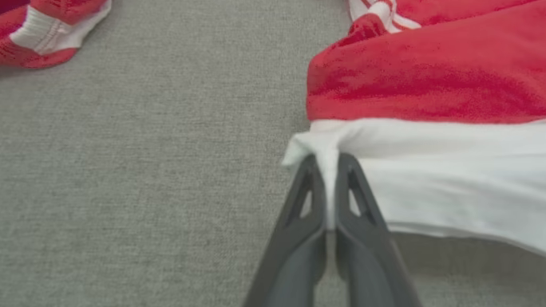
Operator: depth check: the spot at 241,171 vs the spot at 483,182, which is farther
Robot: the spot at 241,171
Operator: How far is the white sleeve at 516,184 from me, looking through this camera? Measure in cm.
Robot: 10.4 cm
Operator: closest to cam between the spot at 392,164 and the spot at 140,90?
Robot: the spot at 392,164
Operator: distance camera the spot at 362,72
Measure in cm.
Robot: 17.4 cm
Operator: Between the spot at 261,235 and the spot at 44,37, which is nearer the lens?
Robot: the spot at 261,235
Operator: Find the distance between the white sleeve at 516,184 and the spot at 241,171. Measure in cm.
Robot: 11.3 cm
